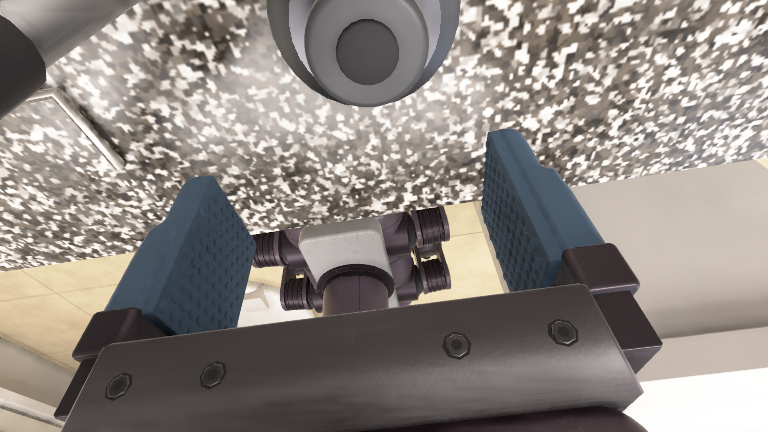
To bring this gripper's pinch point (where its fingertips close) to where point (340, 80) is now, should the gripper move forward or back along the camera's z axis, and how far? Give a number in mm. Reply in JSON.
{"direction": "forward", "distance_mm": 36}

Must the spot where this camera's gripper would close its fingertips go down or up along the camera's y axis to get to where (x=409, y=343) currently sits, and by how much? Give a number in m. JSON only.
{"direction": "down", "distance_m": 0.030}

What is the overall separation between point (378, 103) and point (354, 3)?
1.77 inches

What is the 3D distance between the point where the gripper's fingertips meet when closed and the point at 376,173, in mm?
136

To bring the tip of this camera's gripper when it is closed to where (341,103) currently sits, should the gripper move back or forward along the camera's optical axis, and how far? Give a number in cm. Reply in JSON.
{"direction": "forward", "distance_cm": 9.3}

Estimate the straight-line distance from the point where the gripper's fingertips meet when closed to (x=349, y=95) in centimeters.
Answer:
6.5

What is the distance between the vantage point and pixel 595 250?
7.6 centimetres

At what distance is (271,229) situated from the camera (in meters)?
0.30

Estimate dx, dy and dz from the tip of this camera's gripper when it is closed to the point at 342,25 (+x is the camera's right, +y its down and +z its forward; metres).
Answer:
(-0.008, -0.072, 0.019)

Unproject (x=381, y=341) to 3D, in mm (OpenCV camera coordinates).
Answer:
(0, 22, 63)

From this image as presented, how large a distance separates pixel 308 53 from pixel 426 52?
0.05 m

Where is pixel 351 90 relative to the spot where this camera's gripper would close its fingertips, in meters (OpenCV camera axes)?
(-0.006, -0.052, 0.040)

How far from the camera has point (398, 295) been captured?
1.02 m

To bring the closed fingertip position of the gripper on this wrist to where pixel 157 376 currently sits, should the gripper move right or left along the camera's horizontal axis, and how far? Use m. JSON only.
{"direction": "left", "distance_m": 0.032}

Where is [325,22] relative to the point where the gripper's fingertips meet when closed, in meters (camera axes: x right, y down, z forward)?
(-0.015, -0.073, 0.018)

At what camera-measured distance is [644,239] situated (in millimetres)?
590

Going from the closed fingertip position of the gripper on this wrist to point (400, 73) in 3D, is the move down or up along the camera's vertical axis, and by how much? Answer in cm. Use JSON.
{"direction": "up", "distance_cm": 5.8}

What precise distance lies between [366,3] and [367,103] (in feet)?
0.14

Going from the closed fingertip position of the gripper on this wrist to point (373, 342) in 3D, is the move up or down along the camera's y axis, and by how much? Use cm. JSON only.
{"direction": "down", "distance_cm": 3.0}

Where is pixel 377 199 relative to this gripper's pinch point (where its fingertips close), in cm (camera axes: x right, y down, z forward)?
(0.4, -0.5, 15.3)
